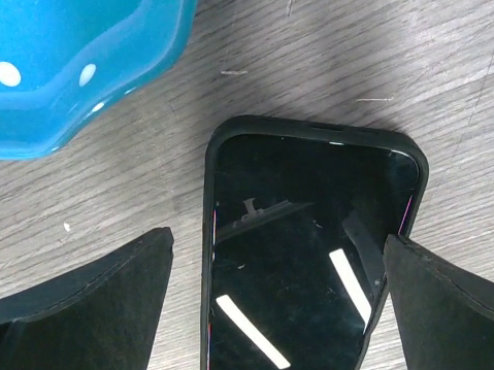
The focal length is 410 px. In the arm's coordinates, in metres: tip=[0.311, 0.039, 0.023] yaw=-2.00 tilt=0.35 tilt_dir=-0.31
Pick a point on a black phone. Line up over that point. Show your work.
Black phone: pixel (306, 198)
Going straight down, the gripper lands at: (277, 237)
Gap right in the picture: about 0.011 m
Gap up in the picture: about 0.017 m
Picture right, in the arm's axes = (cos(yaw), sin(yaw)) = (cos(-2.00), sin(-2.00)) = (-0.416, -0.909)
Picture up, in the arm's axes = (-sin(yaw), cos(yaw)) = (0.909, -0.416)
Move = gap right * picture right + gap up * picture up = 0.011 * (-0.416, -0.909) + 0.017 * (0.909, -0.416) = (0.011, -0.017) m
New position = tip + move = (0.311, 0.039) + (0.011, -0.017) = (0.322, 0.022) m
Distance to move = sqrt(0.011^2 + (-0.017)^2) = 0.02025 m
Already lined up (within 0.02 m)? 0.02025 >= 0.02, so no
